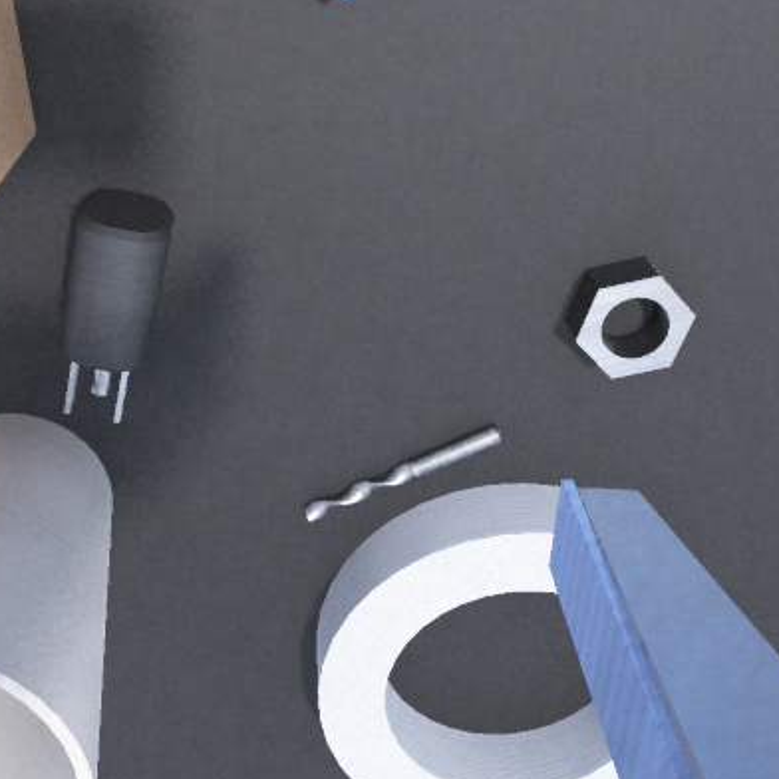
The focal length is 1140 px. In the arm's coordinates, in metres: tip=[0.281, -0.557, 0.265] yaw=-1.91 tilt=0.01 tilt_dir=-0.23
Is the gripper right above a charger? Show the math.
Charger: at (114, 287)
Going straight down, the gripper lands at: (241, 62)
Offset right in the image ≈ -0.028 m
Offset up in the image ≈ -0.046 m
Image right, in the arm's axes = (cos(yaw), sin(yaw)) = (cos(-1.91), sin(-1.91)) = (-0.333, -0.943)
Image up, in the arm's axes = (-sin(yaw), cos(yaw)) = (0.943, -0.333)
Move = offset right * image right + offset up * image up = -0.028 * (-0.333, -0.943) + (-0.046) * (0.943, -0.333) = (-0.034, 0.042) m
Target = tip + move = (0.281, -0.557) + (-0.034, 0.042) = (0.247, -0.515) m
Distance to move = sqrt((-0.034)^2 + 0.042^2) = 0.054 m
Lined up (within 0.02 m)? 0.054 >= 0.02, so no
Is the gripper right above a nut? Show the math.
Nut: at (646, 338)
Going straight down, the gripper lands at: (241, 62)
Offset right in the image ≈ 0.105 m
Offset up in the image ≈ -0.068 m
Image right, in the arm's axes = (cos(yaw), sin(yaw)) = (cos(-1.91), sin(-1.91)) = (-0.333, -0.943)
Image up, in the arm's axes = (-sin(yaw), cos(yaw)) = (0.943, -0.333)
Move = offset right * image right + offset up * image up = 0.105 * (-0.333, -0.943) + (-0.068) * (0.943, -0.333) = (-0.099, -0.076) m
Target = tip + move = (0.281, -0.557) + (-0.099, -0.076) = (0.182, -0.633) m
Distance to move = sqrt((-0.099)^2 + (-0.076)^2) = 0.125 m
Lined up (within 0.02 m)? 0.125 >= 0.02, so no
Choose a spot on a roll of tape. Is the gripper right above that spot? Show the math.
Roll of tape: at (390, 609)
Going straight down, the gripper lands at: (241, 62)
Offset right in the image ≈ 0.042 m
Offset up in the image ≈ -0.143 m
Image right, in the arm's axes = (cos(yaw), sin(yaw)) = (cos(-1.91), sin(-1.91)) = (-0.333, -0.943)
Image up, in the arm's axes = (-sin(yaw), cos(yaw)) = (0.943, -0.333)
Move = offset right * image right + offset up * image up = 0.042 * (-0.333, -0.943) + (-0.143) * (0.943, -0.333) = (-0.149, 0.008) m
Target = tip + move = (0.281, -0.557) + (-0.149, 0.008) = (0.132, -0.549) m
Distance to move = sqrt((-0.149)^2 + 0.008^2) = 0.149 m
Lined up (within 0.02 m)? 0.149 >= 0.02, so no
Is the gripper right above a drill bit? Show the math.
Drill bit: at (410, 469)
Going straight down, the gripper lands at: (241, 62)
Offset right in the image ≈ 0.047 m
Offset up in the image ≈ -0.111 m
Image right, in the arm's axes = (cos(yaw), sin(yaw)) = (cos(-1.91), sin(-1.91)) = (-0.333, -0.943)
Image up, in the arm's axes = (-sin(yaw), cos(yaw)) = (0.943, -0.333)
Move = offset right * image right + offset up * image up = 0.047 * (-0.333, -0.943) + (-0.111) * (0.943, -0.333) = (-0.120, -0.007) m
Target = tip + move = (0.281, -0.557) + (-0.120, -0.007) = (0.161, -0.564) m
Distance to move = sqrt((-0.120)^2 + (-0.007)^2) = 0.120 m
Lined up (within 0.02 m)? 0.120 >= 0.02, so no
